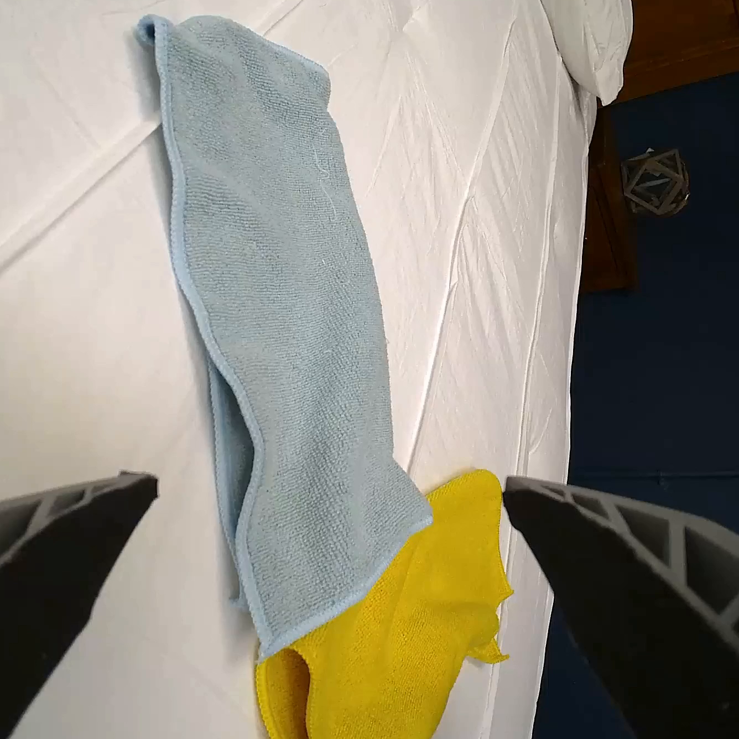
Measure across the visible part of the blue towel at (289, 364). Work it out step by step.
True span: about 27.2 cm
Edge pixels: (208, 17), (347, 607)
Span in the image = sqrt((347 - 208)^2 + (607 - 17)^2) = 606 px
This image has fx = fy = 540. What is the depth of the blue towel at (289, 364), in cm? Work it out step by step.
Depth = focal length * true span / span in the image = 540 * 27.2 / 606 = 24.2 cm
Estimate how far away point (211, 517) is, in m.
0.20
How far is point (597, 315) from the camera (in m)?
1.80
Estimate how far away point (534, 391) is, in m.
0.65
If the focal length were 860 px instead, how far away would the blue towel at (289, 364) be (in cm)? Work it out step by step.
Depth = focal length * true span / span in the image = 860 * 27.2 / 606 = 38.6 cm
